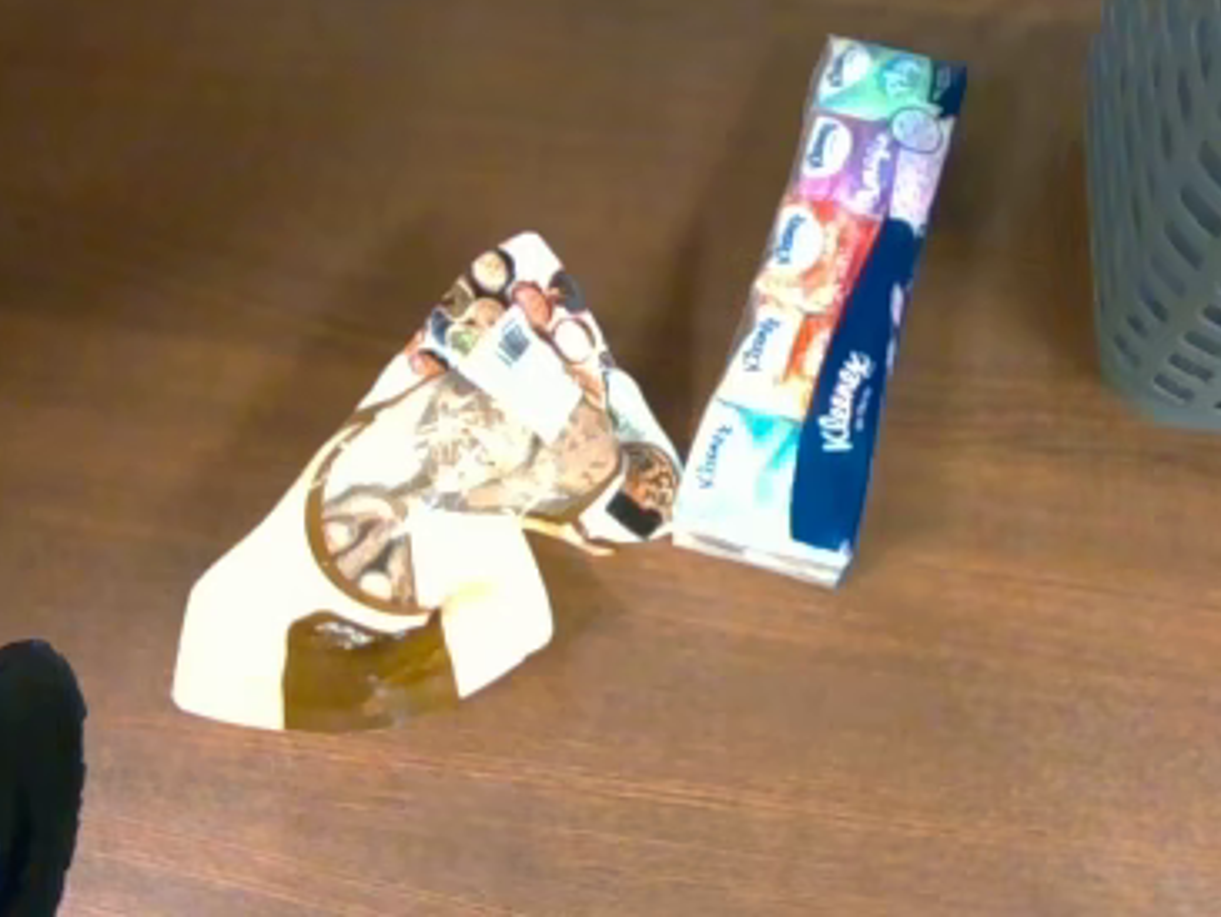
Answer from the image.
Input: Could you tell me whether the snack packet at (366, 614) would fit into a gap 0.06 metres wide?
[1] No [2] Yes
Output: 1
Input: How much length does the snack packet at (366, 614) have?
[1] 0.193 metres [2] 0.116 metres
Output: 1
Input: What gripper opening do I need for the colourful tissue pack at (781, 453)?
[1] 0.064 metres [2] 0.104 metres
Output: 1
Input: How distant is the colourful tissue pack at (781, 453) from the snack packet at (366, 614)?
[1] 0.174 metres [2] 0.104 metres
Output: 1
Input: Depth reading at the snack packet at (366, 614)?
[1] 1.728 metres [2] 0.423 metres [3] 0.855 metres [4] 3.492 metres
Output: 2
